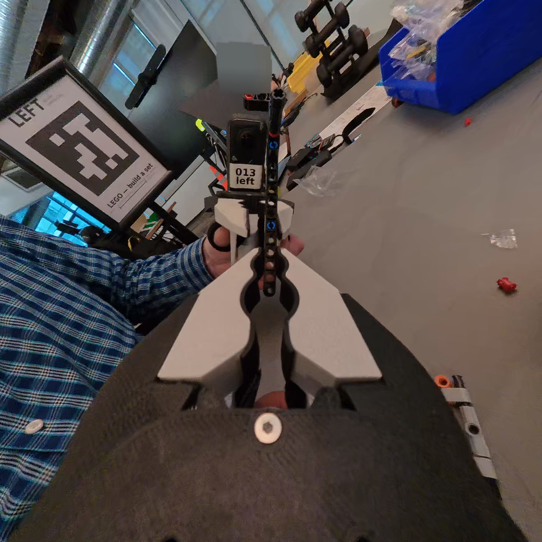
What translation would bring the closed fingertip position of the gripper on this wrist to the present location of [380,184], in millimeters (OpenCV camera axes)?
(165, -115, 191)

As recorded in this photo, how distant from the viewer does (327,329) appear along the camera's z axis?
3.08 inches

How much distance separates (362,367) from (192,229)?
4.995m

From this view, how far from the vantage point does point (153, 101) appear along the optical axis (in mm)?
3130

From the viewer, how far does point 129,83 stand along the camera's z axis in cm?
400.2

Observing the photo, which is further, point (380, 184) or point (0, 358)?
point (380, 184)

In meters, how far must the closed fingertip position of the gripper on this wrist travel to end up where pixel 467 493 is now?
0.129

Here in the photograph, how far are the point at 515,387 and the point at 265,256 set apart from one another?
16.7 centimetres

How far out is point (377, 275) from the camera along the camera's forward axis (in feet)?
0.809

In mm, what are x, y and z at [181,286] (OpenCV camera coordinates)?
(-150, 27, 379)

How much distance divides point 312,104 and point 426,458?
1.414m

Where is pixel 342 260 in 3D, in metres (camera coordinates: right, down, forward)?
(0.094, -0.014, 0.299)

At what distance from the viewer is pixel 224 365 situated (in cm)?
6.6

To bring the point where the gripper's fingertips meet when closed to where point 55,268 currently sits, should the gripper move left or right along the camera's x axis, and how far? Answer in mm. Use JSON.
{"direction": "left", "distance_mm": 311}

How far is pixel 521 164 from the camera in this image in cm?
21.5

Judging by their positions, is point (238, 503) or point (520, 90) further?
point (520, 90)

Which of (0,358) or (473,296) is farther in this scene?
(0,358)

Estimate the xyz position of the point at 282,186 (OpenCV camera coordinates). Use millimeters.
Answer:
(35, -258, 692)

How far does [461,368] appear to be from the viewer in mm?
156

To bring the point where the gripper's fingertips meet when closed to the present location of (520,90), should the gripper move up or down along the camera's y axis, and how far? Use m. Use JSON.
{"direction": "up", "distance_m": 0.201}

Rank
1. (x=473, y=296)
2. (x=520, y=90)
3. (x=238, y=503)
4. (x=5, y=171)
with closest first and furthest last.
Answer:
(x=238, y=503)
(x=473, y=296)
(x=520, y=90)
(x=5, y=171)

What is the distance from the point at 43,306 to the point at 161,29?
203.38 inches

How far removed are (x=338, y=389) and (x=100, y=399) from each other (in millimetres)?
62

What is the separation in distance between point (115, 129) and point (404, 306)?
2.392 ft

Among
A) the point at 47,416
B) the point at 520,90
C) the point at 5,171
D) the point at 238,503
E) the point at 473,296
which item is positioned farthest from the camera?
the point at 5,171

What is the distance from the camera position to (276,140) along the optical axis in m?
0.145

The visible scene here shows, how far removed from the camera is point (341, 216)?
0.362 m
